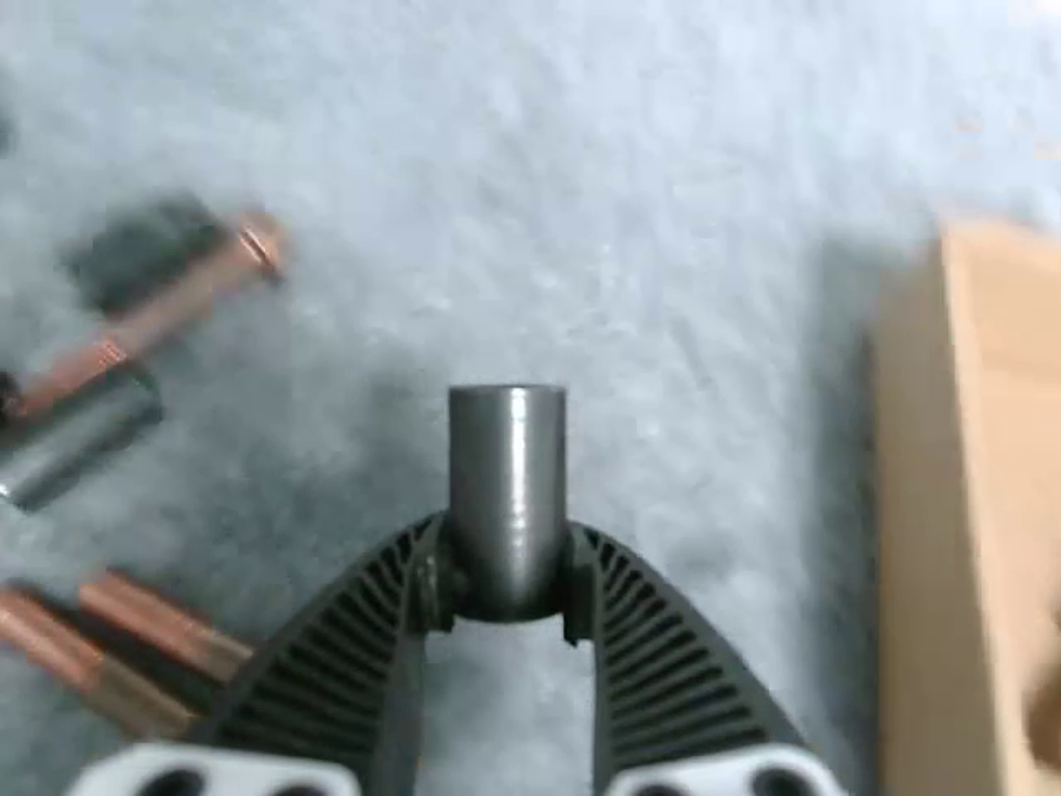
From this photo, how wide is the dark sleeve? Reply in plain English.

It's about 0.7 inches across.

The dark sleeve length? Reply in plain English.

close to 1.4 inches

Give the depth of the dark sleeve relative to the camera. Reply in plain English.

Maybe 4.3 inches.

